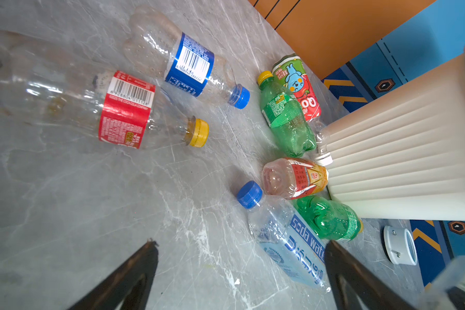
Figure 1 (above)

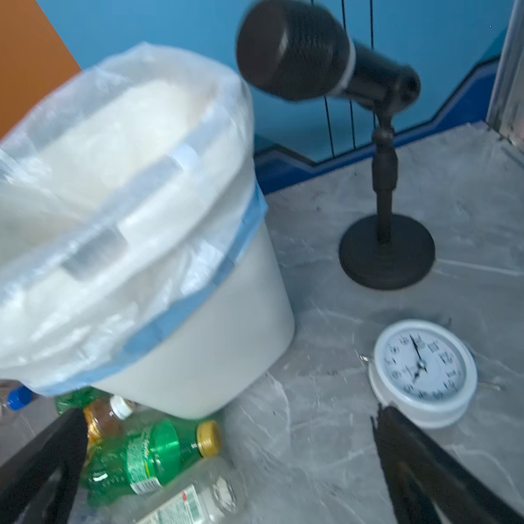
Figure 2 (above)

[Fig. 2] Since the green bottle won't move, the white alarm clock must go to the left in the image to meet it.
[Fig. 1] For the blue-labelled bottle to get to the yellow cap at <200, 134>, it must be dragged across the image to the left.
